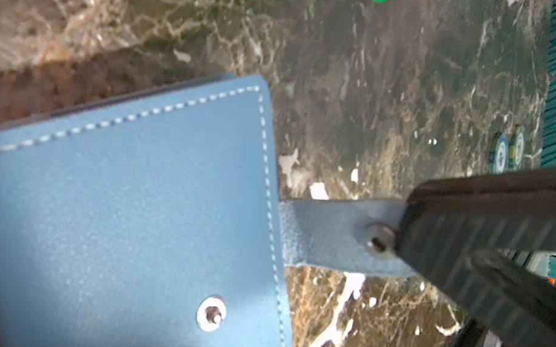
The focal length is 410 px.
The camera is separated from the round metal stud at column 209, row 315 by 98 mm.
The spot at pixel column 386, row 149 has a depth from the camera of 215 mm.
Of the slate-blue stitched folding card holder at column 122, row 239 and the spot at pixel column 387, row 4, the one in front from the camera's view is the slate-blue stitched folding card holder at column 122, row 239.
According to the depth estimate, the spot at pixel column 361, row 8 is 185 mm from the camera.
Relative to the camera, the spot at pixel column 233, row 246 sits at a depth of 101 mm.
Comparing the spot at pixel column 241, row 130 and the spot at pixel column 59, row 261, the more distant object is the spot at pixel column 241, row 130.
